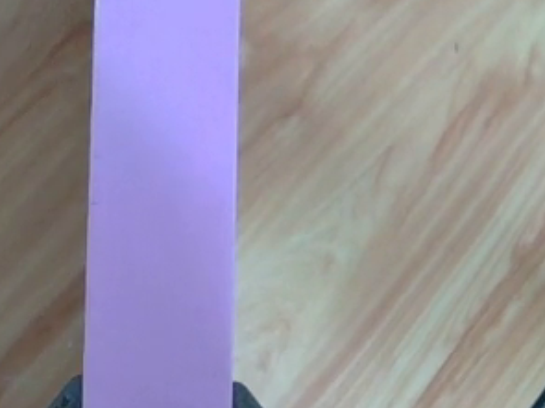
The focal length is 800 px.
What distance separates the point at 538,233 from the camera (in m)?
0.56

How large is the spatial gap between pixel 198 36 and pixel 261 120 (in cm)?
36.9

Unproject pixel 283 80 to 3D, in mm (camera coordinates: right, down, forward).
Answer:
(5, -72, 491)

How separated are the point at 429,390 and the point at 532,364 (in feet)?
0.27

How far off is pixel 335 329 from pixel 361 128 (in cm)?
12.5

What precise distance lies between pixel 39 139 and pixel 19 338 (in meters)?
0.11

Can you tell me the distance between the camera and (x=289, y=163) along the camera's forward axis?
48.5cm

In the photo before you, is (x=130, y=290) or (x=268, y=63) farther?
(x=268, y=63)

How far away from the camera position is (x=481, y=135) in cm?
54.8

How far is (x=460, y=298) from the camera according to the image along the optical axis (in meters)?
0.52

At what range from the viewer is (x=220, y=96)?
0.362 ft

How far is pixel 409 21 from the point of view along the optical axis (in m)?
0.54

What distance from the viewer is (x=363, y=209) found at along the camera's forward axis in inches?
19.77

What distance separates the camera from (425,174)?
0.53 meters

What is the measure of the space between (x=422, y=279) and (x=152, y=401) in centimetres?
42.4

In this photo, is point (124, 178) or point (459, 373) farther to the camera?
point (459, 373)

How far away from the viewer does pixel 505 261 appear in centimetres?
54.2

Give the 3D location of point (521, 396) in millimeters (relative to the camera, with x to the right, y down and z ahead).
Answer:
(161, 126, 534)

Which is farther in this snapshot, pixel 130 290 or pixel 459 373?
pixel 459 373

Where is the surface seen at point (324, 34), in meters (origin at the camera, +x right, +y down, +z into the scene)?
(0.029, -0.102, 0.508)
